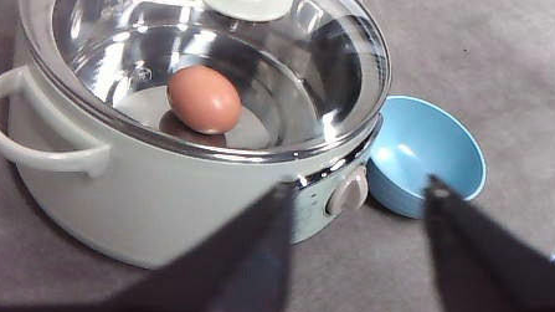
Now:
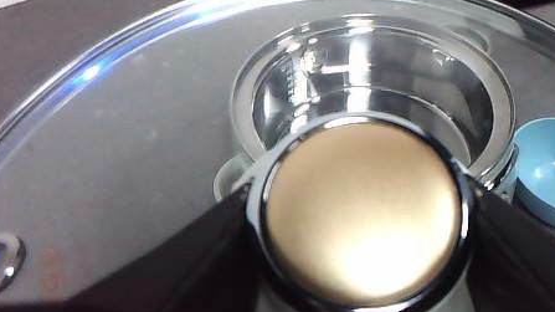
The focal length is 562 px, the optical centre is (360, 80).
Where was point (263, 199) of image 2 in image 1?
moved
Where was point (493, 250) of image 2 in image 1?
on the gripper
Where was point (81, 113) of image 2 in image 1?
out of view
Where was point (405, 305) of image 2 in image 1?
moved
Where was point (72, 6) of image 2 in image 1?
out of view
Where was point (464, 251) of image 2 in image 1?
on the gripper
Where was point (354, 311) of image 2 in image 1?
moved
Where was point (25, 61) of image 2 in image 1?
out of view
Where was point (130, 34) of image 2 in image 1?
out of view
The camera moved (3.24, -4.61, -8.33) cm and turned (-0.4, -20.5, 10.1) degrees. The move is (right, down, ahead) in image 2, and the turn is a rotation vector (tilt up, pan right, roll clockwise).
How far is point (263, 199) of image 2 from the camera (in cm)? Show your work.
Match in image 1: it moved, so can't triangulate
Depth: about 10.4 cm
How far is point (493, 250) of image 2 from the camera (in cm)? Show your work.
Match in image 1: it moves with the camera, so can't triangulate
Depth: about 10.1 cm
